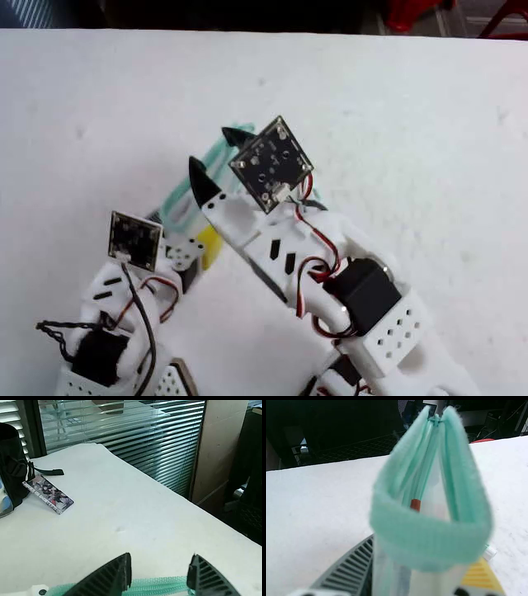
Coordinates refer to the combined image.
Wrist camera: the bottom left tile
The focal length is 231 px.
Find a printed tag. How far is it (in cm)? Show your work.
Location: (47, 492)
Opposite edges: (33, 480), (66, 508)
Span in pixels = √((66 − 33)² + (508 − 480)²) = 43 px
Physical span ≈ 9.1 cm
Distance = focal length × physical span / span in pixels = 231 × 9.1 / 43 = 48.9 cm
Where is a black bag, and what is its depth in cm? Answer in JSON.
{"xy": [3, 456], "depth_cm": 41.6}
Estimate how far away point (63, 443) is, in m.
0.672
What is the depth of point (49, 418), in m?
0.617
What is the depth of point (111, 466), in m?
0.628
